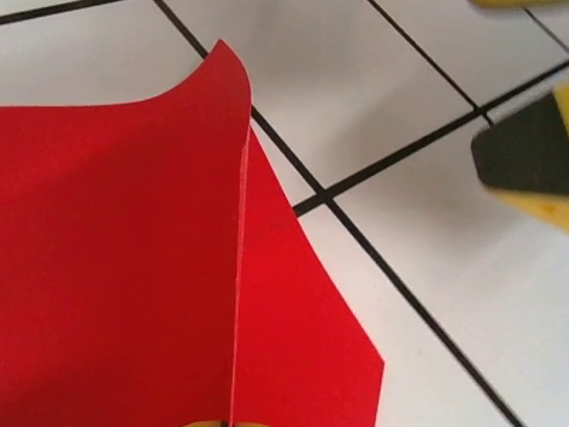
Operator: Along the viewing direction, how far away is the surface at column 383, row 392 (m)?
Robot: 0.151 meters
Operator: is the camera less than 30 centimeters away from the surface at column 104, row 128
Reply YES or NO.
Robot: YES
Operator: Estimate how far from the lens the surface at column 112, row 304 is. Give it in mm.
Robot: 132 millimeters
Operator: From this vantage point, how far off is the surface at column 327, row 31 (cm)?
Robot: 23.5 centimeters
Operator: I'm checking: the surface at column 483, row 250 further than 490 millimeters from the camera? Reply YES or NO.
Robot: NO
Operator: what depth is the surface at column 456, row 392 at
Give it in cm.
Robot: 16.1 centimeters
